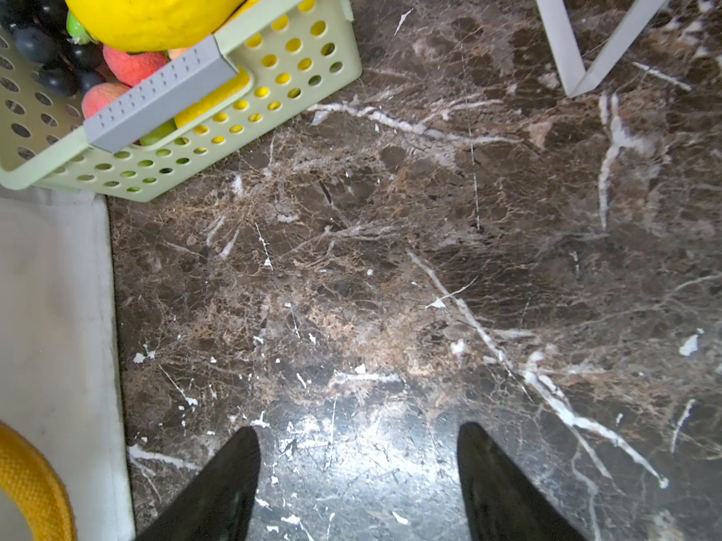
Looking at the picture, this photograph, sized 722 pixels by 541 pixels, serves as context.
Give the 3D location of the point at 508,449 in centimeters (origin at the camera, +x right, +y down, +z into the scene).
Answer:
(8.4, 9.5, 17.4)

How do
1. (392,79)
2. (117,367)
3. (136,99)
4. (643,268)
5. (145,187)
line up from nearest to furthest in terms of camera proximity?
(136,99)
(643,268)
(392,79)
(145,187)
(117,367)

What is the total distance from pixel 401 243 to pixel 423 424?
0.10 m

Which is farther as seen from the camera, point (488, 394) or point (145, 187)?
point (145, 187)

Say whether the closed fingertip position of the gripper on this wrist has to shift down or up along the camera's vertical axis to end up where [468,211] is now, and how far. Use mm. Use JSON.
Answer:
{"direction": "up", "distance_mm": 83}

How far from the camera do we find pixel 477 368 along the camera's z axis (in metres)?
0.18

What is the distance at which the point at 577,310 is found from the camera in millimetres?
168

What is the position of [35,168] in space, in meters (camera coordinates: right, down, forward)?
(-0.166, -0.049, 0.153)

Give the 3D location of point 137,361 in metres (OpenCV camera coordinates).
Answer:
(-0.174, 0.067, 0.237)

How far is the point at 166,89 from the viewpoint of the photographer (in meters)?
0.14

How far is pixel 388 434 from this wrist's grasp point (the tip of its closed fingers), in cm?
10.8

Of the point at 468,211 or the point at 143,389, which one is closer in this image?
the point at 468,211

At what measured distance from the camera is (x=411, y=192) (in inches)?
7.54

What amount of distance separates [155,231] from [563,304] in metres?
0.28

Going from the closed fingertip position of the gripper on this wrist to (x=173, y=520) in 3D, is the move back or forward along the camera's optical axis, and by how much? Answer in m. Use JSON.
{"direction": "back", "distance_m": 0.035}

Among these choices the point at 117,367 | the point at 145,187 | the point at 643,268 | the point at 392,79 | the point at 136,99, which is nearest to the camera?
the point at 136,99

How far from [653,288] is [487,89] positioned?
0.451 feet

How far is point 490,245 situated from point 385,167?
79 millimetres

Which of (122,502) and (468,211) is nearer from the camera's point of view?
(468,211)

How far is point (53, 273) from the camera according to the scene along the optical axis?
224 mm

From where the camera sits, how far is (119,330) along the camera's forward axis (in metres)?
0.24

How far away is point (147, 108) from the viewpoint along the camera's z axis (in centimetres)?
14.0

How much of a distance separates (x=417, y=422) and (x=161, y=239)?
22.5 cm

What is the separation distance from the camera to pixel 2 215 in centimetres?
20.7

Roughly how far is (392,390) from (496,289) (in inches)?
3.35

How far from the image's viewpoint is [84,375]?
0.23 meters

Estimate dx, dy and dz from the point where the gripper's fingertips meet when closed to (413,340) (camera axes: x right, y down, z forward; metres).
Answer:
(0.034, -0.009, 0.094)
